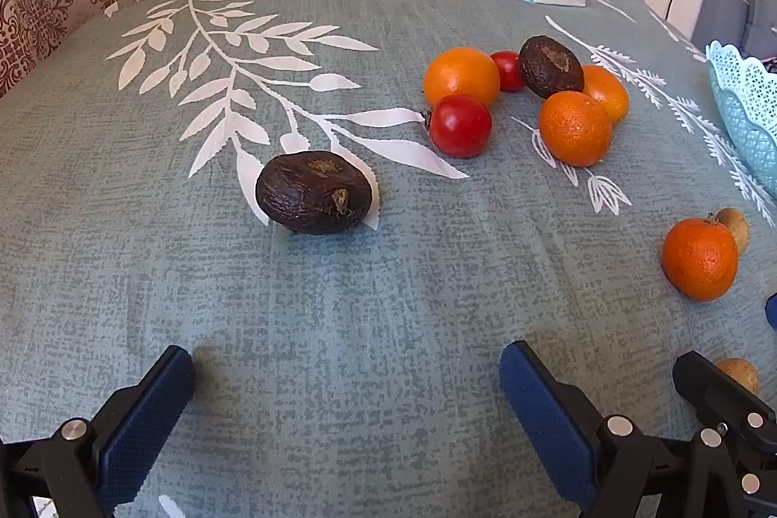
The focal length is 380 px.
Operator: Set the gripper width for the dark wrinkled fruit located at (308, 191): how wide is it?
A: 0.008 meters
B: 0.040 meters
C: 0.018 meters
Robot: B
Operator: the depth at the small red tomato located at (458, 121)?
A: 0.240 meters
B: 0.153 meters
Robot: B
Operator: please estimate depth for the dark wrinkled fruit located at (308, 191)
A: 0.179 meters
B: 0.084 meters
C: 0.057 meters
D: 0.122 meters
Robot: D
